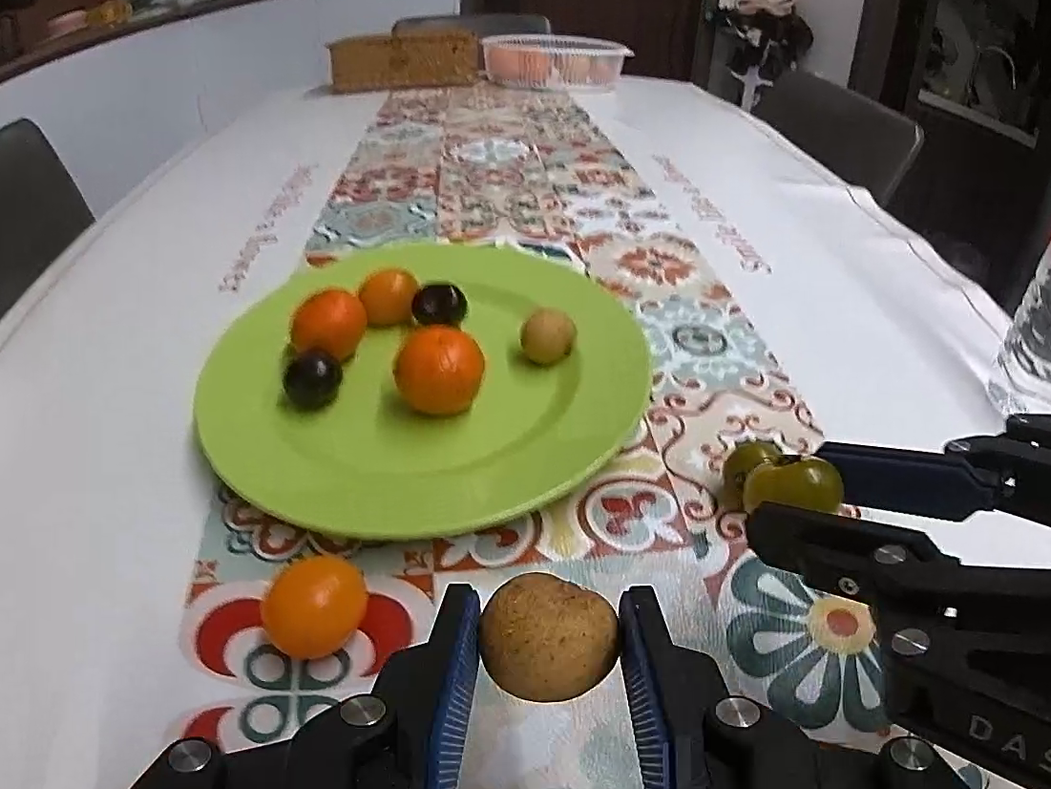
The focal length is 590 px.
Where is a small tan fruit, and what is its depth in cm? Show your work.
Location: (548, 334)
Edge pixels: (542, 366), (553, 307)
Size in pixels = √((553 − 542)² + (366 − 307)²) = 60 px
Physical size ≈ 3.0 cm
Depth = focal length × physical size ÷ size in pixels = 590 × 3.0 ÷ 60 = 29.5 cm
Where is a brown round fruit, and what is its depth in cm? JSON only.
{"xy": [548, 637], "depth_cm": 10.6}
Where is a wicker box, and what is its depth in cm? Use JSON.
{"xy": [403, 61], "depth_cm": 80.8}
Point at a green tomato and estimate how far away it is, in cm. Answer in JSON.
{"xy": [794, 484], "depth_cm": 15.8}
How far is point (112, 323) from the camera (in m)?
0.33
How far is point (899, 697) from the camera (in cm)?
8.6
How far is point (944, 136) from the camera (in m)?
1.56
